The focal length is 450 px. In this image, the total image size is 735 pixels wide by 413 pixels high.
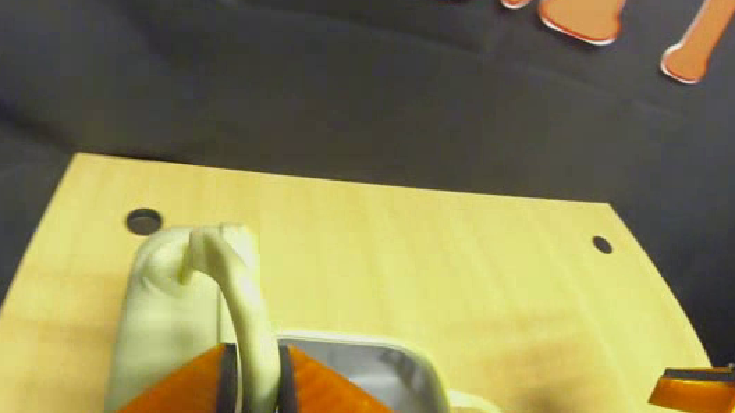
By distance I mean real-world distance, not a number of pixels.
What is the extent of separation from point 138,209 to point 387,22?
1.536ft

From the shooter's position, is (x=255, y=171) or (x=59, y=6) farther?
(x=255, y=171)

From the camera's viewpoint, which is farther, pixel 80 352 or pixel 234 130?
pixel 234 130

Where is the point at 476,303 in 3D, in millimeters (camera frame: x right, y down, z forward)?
(175, 171, 667)

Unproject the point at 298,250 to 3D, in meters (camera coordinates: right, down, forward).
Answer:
(-0.099, 0.075, 0.647)

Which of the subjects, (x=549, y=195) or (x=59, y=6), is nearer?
(x=59, y=6)

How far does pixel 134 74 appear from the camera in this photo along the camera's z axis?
518 millimetres

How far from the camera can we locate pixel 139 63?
0.502 m

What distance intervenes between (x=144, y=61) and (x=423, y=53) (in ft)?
1.235

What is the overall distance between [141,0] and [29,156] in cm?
39.6

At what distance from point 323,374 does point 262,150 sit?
0.601 meters

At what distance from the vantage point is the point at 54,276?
471 mm

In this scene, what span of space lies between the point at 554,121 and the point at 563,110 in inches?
1.15

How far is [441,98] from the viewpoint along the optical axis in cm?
63.4

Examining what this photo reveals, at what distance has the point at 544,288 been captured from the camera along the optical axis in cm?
73.3

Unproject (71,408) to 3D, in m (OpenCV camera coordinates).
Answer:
(-0.291, 0.259, 0.352)

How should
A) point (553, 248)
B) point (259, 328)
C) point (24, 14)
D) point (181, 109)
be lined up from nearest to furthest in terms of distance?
point (259, 328)
point (24, 14)
point (181, 109)
point (553, 248)

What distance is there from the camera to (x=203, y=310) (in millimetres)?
202

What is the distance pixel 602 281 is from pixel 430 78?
0.568 meters

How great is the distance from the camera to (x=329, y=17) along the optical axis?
0.493 metres

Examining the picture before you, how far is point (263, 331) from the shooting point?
134 millimetres

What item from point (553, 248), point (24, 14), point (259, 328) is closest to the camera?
point (259, 328)

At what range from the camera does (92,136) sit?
60.2cm
